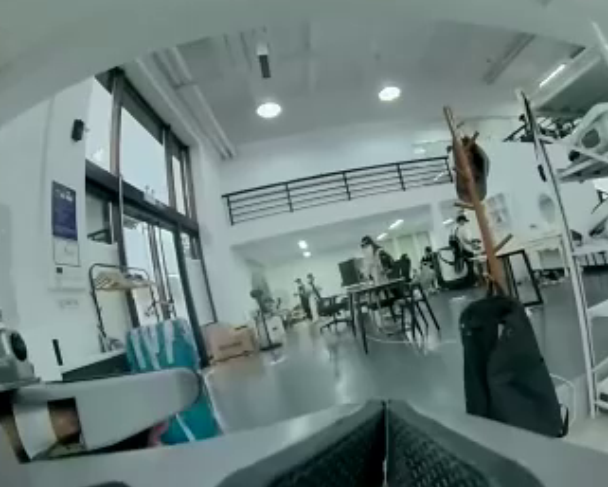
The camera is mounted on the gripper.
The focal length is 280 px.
[request] I'm trying to figure out if the point at (x=379, y=326) or the point at (x=266, y=230) is closer to the camera. Which?
[reply] That would be the point at (x=379, y=326).
[request] I'd like the distance from the camera to the point at (x=571, y=376). In cm, please.
[reply] Estimated at 106 cm.
[request] Report the point-to-point distance between the point at (x=571, y=376) and the point at (x=379, y=326). In cm, please.
[reply] Approximately 336 cm.
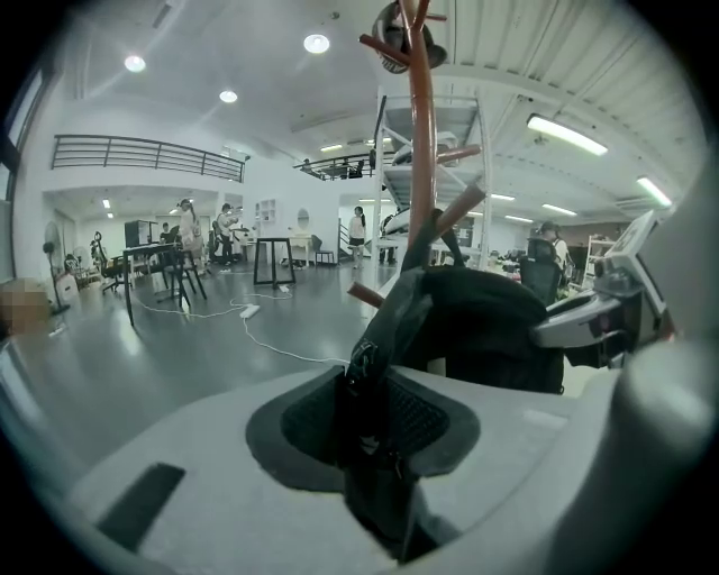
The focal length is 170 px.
[request] I'm trying to figure out if the point at (x=211, y=300) or the point at (x=453, y=171) is closer to the camera. Which?
[reply] That would be the point at (x=453, y=171).
[request] I'd like the distance from the camera to the point at (x=301, y=321). In cm, please.
[reply] Estimated at 152 cm.
[request] Report the point-to-point distance between the point at (x=453, y=171) and the point at (x=251, y=270). In cm, please.
[reply] Approximately 407 cm.
